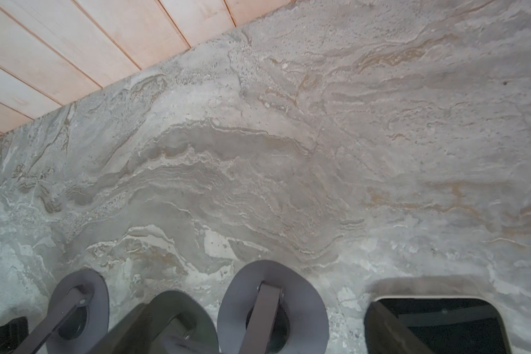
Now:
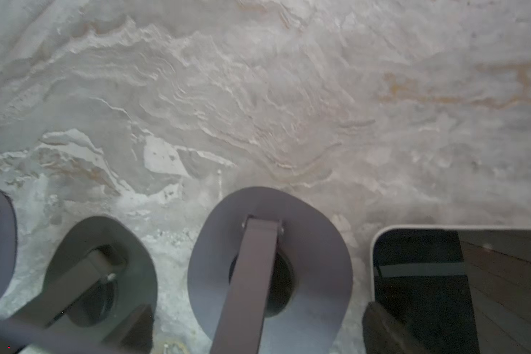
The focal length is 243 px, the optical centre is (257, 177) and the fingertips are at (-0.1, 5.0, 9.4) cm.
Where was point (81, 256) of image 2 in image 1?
[166, 323]
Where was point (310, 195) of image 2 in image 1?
[325, 273]
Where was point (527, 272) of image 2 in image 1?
[472, 330]
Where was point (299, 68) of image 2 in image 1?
[309, 182]
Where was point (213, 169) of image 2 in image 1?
[255, 254]
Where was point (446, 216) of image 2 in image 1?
[419, 287]
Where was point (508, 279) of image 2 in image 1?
[460, 335]
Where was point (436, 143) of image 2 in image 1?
[406, 236]
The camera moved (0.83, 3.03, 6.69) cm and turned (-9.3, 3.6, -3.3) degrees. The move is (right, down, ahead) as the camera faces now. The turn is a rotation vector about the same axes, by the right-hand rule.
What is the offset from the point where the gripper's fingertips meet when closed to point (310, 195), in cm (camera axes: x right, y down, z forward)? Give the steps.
In image 1: (325, 273)
Lens distortion: small, but non-square pixels can throw off triangulation
Estimated depth ≈ 12.5 cm
Right of the camera = (x − centre x) × depth ÷ focal length = (310 − 257) × 12.5 ÷ 243 = 2.7 cm
Down from the camera = (y − centre y) × depth ÷ focal length = (195 − 177) × 12.5 ÷ 243 = 0.9 cm
Offset = (right, down, depth) − fingertips = (2.7, 0.9, 12.5) − (-0.1, 5.0, 9.4) = (2.8, -4.1, 3.1) cm
If I closed now, would that point be between the fingertips? no
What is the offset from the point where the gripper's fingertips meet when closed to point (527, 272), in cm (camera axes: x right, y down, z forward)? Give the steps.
In image 1: (472, 330)
Lens distortion: small
Corrected for the turn = (472, 330) rotated by (9.3, -3.6, 3.3) degrees = (424, 284)
Disparity in x = 424 − 527 = -103 px
Pixels from centre = 424 − 257 = 167 px
Depth = (focal length × move right − pixels from centre × move ahead) ÷ disparity = (243 × 0.83 − 167 × 6.69) ÷ (-103) = (201.69 − 1117.23) ÷ (-103) = -915.54 ÷ (-103) = 8.9 cm
Right of the camera ≈ 9.9 cm
Down from the camera ≈ 3.3 cm
Offset = (right, down, depth) − fingertips = (9.9, 3.3, 8.9) − (-0.1, 5.0, 9.4) = (10.0, -1.7, -0.5) cm
If I closed now, would that point be between the fingertips? no
